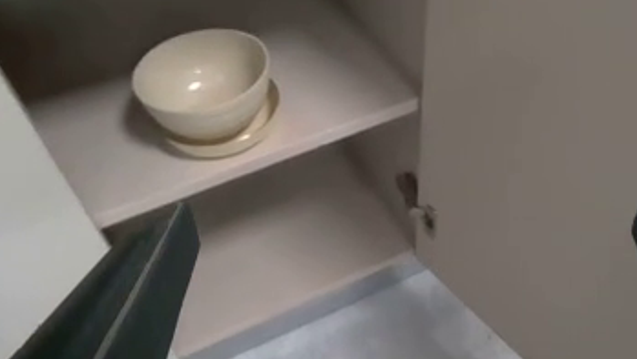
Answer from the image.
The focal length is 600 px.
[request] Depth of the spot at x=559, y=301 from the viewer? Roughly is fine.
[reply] It's roughly 24 inches from the lens.
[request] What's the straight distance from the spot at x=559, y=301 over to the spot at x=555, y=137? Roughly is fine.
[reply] Best guess: 8 inches.
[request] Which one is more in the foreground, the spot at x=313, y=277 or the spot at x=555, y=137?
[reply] The spot at x=555, y=137 sits closer.
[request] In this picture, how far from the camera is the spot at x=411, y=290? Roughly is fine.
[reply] Somewhere near 40 inches.
